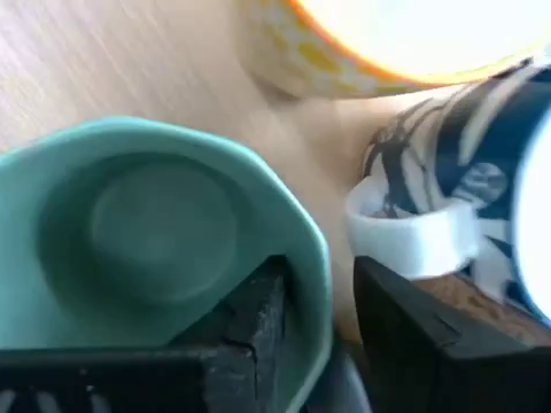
<question>How far must the end effector travel sideways and vertically to aim directly at the dark patterned mug at (515, 172)?</question>
<answer>right: 4.5 cm, up: 3.1 cm</answer>
<question>To point the jaws dead-on at the yellow-speckled mug at (379, 46), how much should they move horizontally and vertically in the gripper's own frame?</question>
<answer>right: 0.7 cm, up: 6.0 cm</answer>
<question>The green mug at (131, 240), relative to the gripper: left side or right side?</question>
<answer>left</answer>
<question>how far forward must the claw go to be level with the green mug at (131, 240)</question>
<answer>around 3.7 cm</answer>
